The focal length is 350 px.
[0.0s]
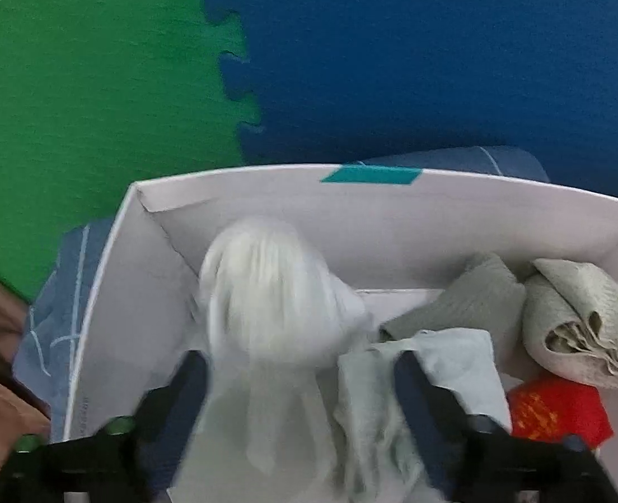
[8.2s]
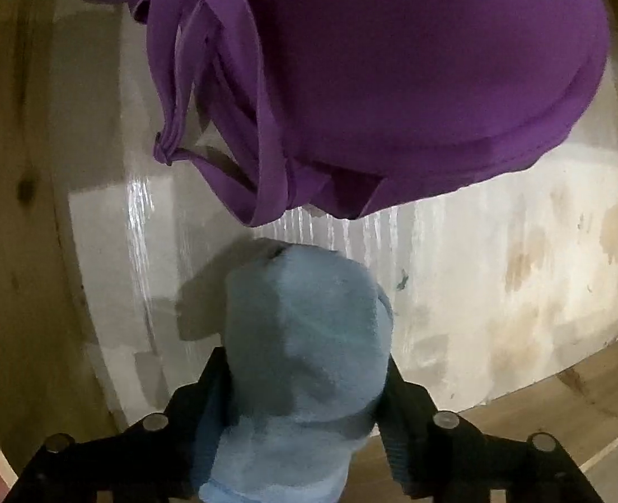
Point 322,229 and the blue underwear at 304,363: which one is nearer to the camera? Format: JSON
{"value": "blue underwear at 304,363"}
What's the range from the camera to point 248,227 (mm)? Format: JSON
{"value_mm": 120}
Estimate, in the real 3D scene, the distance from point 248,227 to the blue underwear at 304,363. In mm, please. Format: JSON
{"value_mm": 52}
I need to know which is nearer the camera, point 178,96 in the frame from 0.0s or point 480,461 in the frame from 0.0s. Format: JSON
{"value": "point 480,461 in the frame from 0.0s"}
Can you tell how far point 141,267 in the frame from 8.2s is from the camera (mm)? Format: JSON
{"value_mm": 114}
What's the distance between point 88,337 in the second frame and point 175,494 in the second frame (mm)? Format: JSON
{"value_mm": 87}
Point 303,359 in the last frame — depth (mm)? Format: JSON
{"value_mm": 94}
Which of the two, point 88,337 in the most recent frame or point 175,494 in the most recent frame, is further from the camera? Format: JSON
{"value": "point 88,337 in the most recent frame"}
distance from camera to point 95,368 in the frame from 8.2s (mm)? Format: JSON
{"value_mm": 119}
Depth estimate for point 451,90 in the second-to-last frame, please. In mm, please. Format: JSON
{"value_mm": 273}
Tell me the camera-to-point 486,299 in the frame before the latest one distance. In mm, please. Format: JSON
{"value_mm": 163}
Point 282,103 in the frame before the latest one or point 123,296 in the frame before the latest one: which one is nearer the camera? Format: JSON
{"value": "point 123,296 in the frame before the latest one"}
